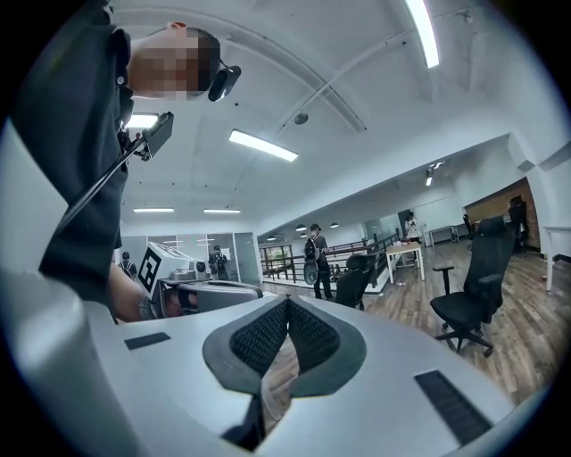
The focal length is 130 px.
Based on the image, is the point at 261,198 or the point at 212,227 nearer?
the point at 212,227

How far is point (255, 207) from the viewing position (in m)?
5.740

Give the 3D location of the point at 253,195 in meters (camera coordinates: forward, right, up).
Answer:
(5.188, -1.396, 1.315)

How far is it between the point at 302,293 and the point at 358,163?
11.199 ft

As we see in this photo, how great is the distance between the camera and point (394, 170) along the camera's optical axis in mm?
1997

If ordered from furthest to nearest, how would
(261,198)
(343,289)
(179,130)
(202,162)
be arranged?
(261,198), (202,162), (179,130), (343,289)

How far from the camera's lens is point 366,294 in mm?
2422

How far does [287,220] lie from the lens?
436.0cm

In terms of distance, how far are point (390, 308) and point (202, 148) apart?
15.523 feet

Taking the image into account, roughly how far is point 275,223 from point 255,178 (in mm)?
1724

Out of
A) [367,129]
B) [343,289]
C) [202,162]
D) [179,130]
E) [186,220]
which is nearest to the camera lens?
[343,289]

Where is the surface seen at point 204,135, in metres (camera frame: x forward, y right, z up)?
(2.129, -1.700, 1.897)

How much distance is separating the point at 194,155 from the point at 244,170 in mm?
1384

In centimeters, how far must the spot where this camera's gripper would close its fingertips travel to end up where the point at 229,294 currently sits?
6.7

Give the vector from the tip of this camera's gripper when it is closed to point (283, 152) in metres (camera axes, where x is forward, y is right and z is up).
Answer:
(1.972, -0.085, 1.345)

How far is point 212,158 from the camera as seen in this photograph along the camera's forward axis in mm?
2825

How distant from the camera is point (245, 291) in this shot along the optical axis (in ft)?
0.444

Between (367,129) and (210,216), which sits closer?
(367,129)

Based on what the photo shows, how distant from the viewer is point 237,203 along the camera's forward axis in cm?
522.8

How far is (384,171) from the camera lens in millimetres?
2162

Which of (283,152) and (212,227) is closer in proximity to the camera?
(283,152)

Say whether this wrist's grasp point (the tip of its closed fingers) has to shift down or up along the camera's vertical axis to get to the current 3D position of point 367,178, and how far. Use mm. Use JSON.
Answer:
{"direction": "up", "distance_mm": 1078}

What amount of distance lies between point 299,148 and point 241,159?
149.8 cm

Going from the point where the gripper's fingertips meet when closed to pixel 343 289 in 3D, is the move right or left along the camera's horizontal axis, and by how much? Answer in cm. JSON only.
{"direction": "right", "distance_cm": 46.1}

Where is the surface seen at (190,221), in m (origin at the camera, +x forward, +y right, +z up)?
(4.224, -3.559, 0.252)

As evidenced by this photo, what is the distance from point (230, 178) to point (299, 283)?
400.6 centimetres

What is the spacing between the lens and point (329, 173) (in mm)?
3141
